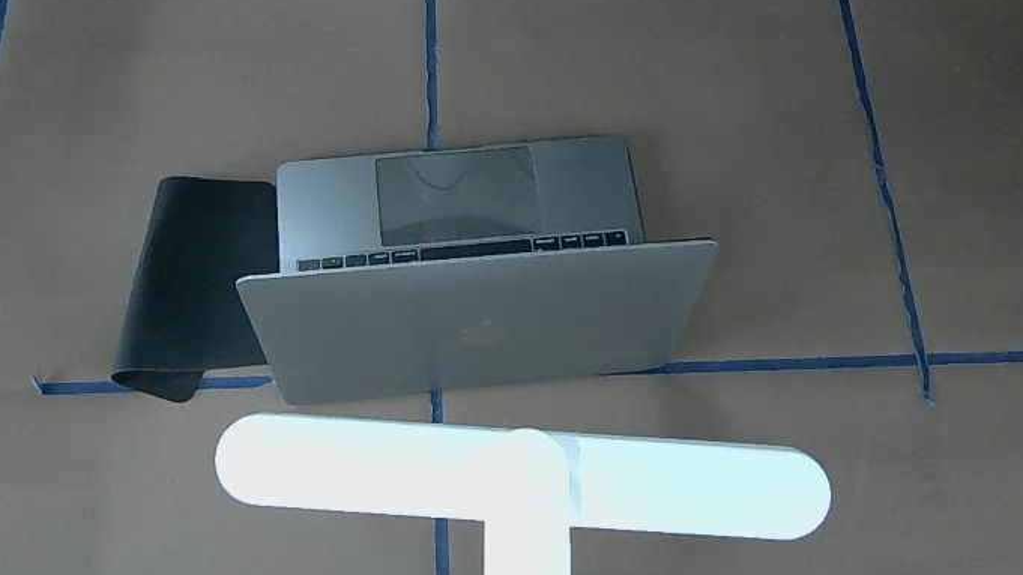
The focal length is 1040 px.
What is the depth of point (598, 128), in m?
0.933
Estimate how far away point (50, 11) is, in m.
0.963
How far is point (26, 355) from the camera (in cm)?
82.6
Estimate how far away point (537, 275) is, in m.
0.663
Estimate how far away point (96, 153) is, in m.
0.905
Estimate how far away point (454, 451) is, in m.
0.466
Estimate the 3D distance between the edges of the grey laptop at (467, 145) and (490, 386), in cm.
21.6
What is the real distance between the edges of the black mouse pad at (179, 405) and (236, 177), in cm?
19.9
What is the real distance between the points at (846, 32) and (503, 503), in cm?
70.3
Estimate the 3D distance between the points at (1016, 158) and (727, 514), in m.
0.638
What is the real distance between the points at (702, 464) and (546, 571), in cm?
8.8
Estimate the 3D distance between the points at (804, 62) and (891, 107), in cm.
9.0
